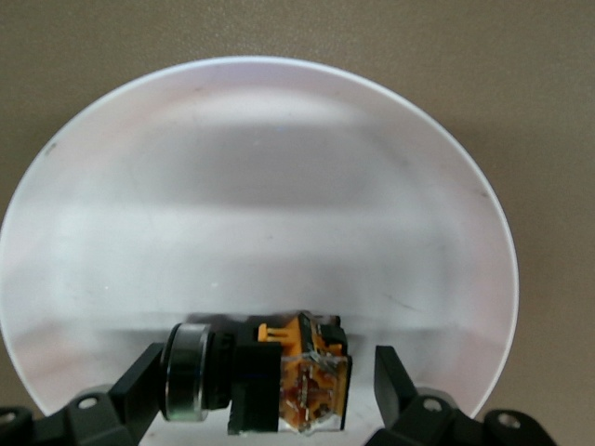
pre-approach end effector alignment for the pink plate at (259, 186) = 0.004 m left, then 0.077 m up
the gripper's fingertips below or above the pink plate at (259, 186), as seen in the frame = below
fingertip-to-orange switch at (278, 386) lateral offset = 0.003 m right
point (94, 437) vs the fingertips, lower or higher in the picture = lower
